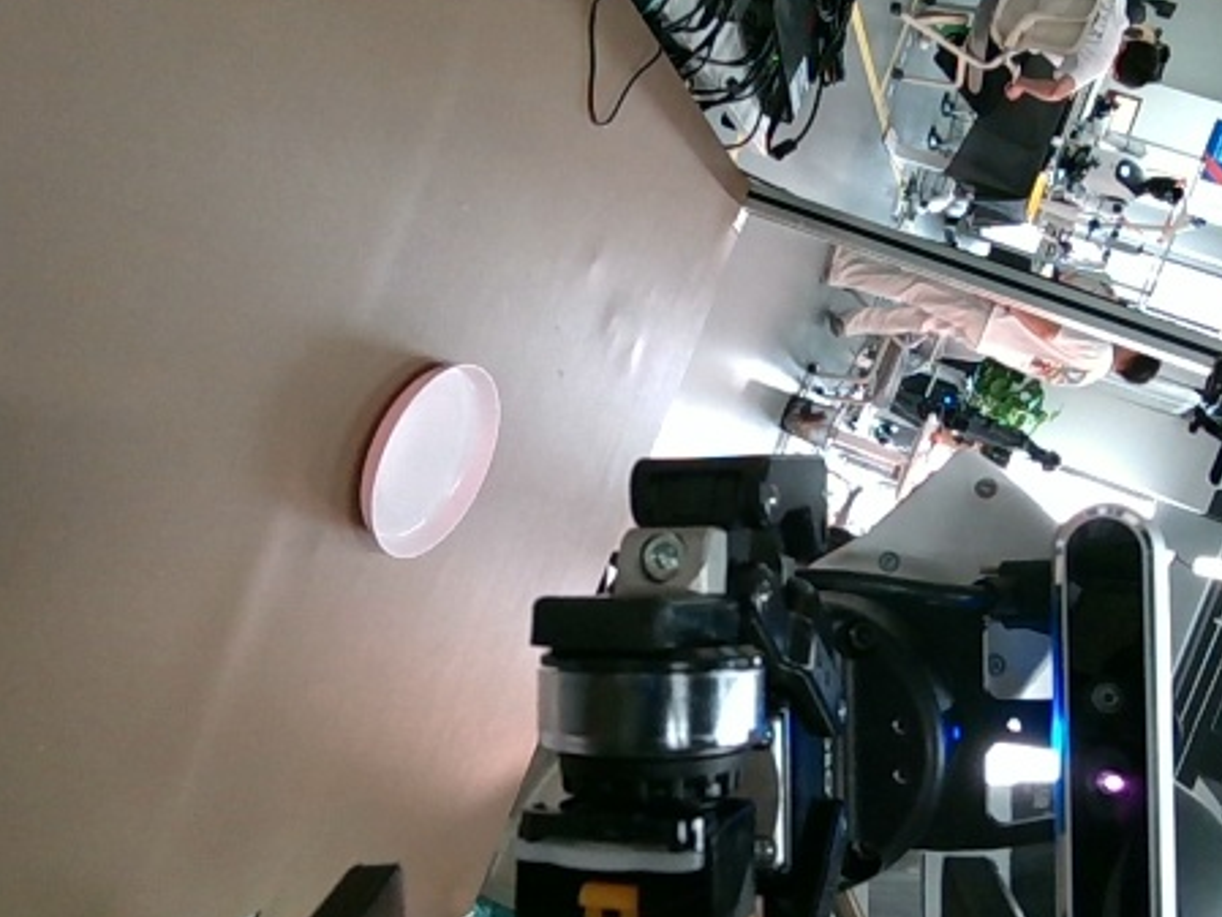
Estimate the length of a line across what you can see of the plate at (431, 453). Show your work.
Physical size ≈ 17.1 cm
Opposite edges: (384, 547), (475, 365)
Size in the image = √((475 − 384)² + (547 − 365)²) = 203 px
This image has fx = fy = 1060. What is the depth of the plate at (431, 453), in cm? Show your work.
Distance from the camera = focal length × physical size ÷ size in the image = 1060 × 17.1 ÷ 203 = 89.3 cm
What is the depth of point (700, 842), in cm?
16.6
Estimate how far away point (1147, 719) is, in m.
0.223
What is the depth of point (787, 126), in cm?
129.9
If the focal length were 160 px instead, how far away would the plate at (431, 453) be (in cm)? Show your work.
Distance from the camera = focal length × physical size ÷ size in the image = 160 × 17.1 ÷ 203 = 13.5 cm
